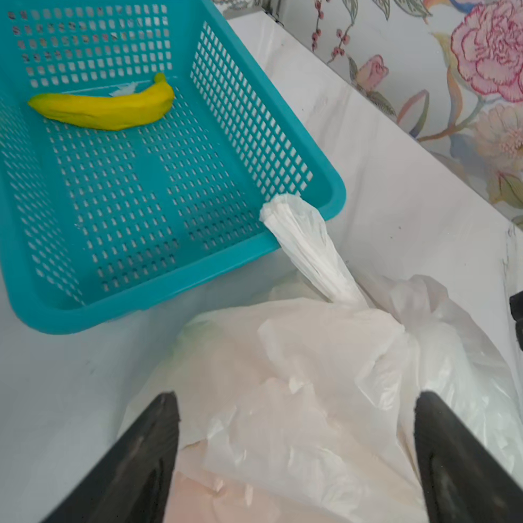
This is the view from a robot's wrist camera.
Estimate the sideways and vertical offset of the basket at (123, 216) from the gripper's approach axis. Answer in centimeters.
Shift 17.8 centimeters left and 8.5 centimeters down.
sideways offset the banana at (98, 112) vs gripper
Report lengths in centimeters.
21.8 centimeters left, roughly.
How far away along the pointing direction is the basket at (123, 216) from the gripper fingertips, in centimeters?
Around 27.4 centimeters forward.
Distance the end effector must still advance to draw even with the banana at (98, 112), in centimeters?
The banana at (98, 112) is 34.7 centimeters ahead.
